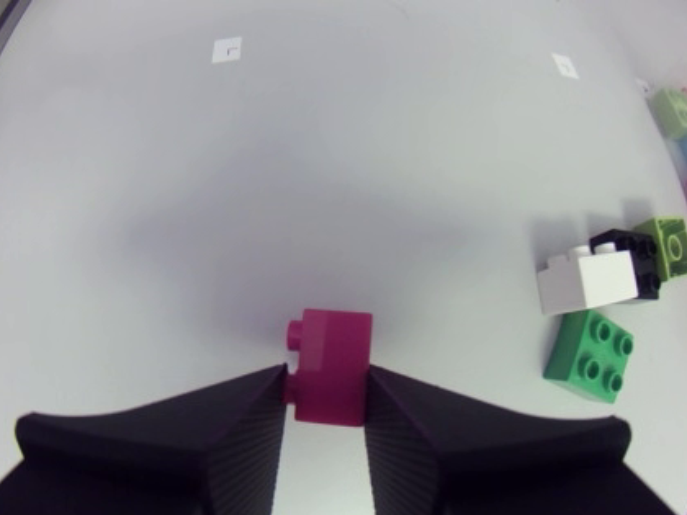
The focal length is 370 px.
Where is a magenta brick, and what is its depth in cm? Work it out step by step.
Position in the image: (331, 367)
Edges: (322, 424), (330, 312)
Span in the image = √((330 − 322)² + (424 − 312)²) = 112 px
Actual span ≈ 3.2 cm
Depth = focal length × actual span / span in the image = 370 × 3.2 / 112 = 10.6 cm
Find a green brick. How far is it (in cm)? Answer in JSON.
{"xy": [591, 353], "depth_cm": 11.9}
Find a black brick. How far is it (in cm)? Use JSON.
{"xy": [625, 246], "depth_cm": 12.6}
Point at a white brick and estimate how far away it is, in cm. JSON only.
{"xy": [586, 282], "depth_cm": 11.2}
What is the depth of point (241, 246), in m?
0.14
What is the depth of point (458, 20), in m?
0.17
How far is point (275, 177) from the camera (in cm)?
15.1
